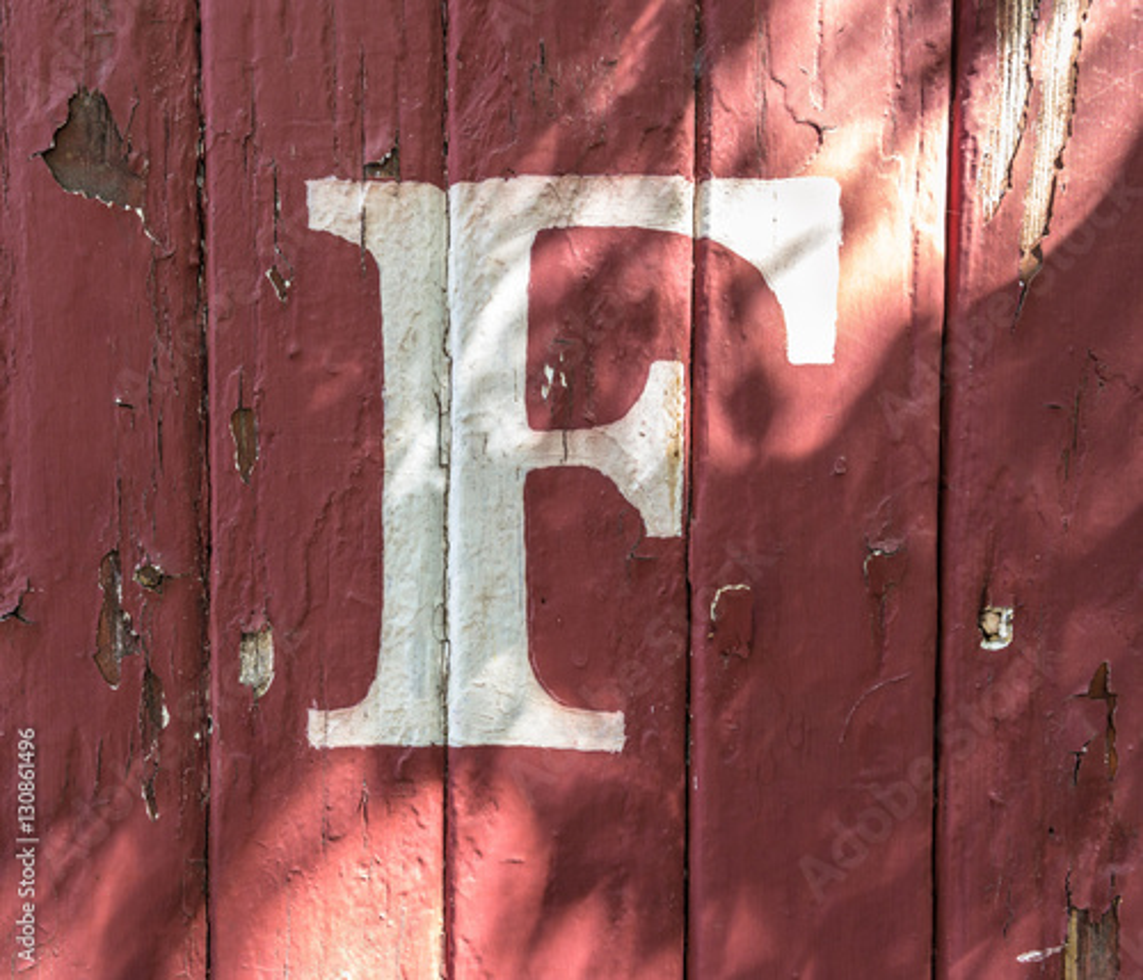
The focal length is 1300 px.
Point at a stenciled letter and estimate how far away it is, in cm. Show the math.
Pixel: (501, 423)
Edges: (382, 743), (634, 177)
Size in pixels = sqrt((634 - 382)^2 + (743 - 177)^2) = 620 px
Physical size: about 23.2 cm
Depth = focal length * physical size / size in pixels = 1300 * 23.2 / 620 = 48.6 cm
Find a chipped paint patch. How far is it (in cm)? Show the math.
Pixel: (94, 156)
Edges: (69, 99), (140, 218)
Size in pixels = sqrt((140 - 69)^2 + (218 - 99)^2) = 139 px
Physical size: about 5.2 cm
Depth = focal length * physical size / size in pixels = 1300 * 5.2 / 139 = 48.6 cm
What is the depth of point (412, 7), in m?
0.482
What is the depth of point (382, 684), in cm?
48.9
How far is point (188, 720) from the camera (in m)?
0.491
